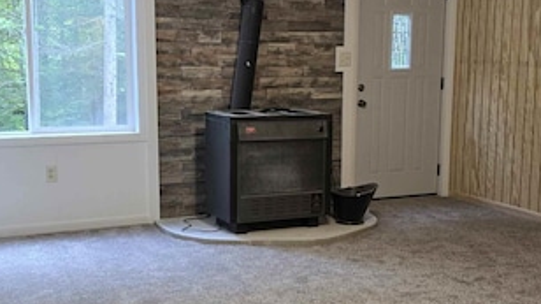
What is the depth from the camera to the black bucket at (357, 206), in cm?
499.2
